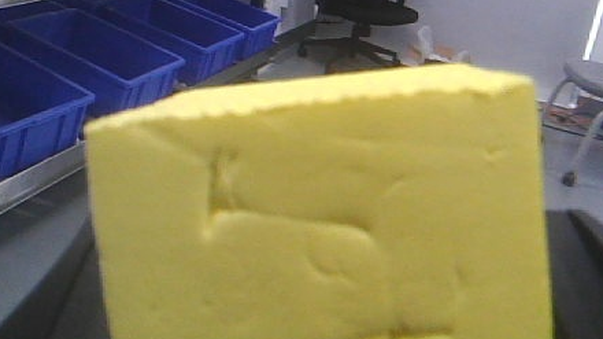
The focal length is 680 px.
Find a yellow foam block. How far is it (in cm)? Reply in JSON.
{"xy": [325, 247], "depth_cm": 7.7}
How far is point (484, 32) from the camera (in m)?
4.211
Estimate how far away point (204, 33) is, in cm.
292.6
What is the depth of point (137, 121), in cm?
7.5
